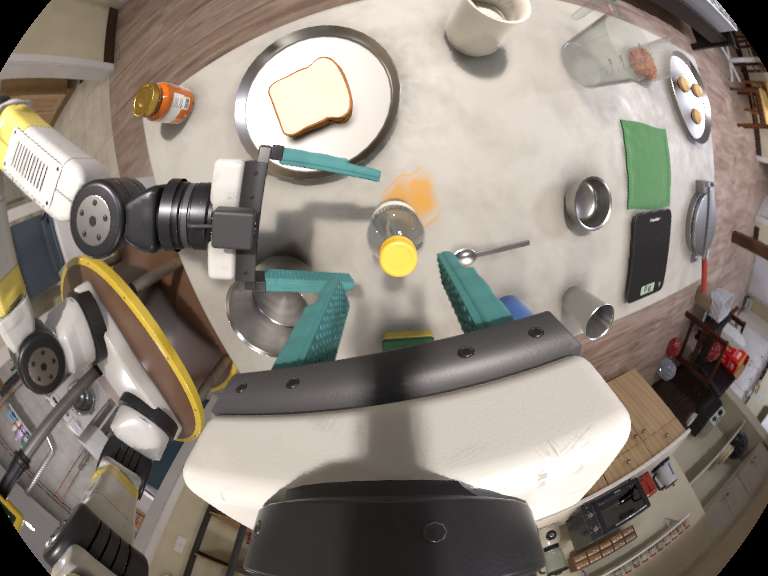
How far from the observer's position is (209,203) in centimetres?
18.2

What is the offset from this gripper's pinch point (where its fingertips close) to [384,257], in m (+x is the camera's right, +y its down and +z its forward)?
(-0.005, -0.019, 0.023)

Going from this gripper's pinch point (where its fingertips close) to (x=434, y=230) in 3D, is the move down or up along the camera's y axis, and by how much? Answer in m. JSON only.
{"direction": "up", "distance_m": 0.087}

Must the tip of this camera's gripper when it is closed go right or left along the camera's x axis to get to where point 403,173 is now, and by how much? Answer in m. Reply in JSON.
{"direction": "right", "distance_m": 0.024}

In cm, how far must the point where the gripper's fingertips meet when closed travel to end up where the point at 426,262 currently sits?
26.2

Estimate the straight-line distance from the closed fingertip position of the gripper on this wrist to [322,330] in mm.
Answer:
71

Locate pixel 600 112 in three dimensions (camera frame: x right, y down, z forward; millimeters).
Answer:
(408, -330, 301)

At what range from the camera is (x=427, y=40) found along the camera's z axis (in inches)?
11.12

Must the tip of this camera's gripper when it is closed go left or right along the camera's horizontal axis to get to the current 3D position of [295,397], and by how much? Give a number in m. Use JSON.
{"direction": "left", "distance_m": 0.030}

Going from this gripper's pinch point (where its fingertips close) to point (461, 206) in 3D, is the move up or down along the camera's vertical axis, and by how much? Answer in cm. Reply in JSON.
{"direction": "up", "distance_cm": 12.5}

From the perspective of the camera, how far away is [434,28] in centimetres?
27.1

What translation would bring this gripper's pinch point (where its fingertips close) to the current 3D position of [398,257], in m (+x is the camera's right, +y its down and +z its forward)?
(0.006, -0.019, 0.023)

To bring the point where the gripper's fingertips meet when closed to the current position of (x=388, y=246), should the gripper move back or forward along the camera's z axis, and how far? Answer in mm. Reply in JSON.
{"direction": "forward", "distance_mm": 20}

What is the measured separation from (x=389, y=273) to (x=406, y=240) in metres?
0.030

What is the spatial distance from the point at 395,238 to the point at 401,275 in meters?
0.030

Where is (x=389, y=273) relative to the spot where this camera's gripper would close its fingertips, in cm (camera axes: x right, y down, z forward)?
(-0.1, -0.7, 2.9)

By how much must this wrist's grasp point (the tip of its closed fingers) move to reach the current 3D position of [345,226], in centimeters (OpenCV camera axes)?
(-6.7, -9.3, 22.9)

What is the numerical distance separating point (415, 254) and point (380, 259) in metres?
0.028

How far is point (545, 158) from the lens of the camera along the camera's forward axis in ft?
1.161

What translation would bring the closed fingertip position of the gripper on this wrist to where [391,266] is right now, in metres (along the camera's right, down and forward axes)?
(0.001, -0.012, 0.027)
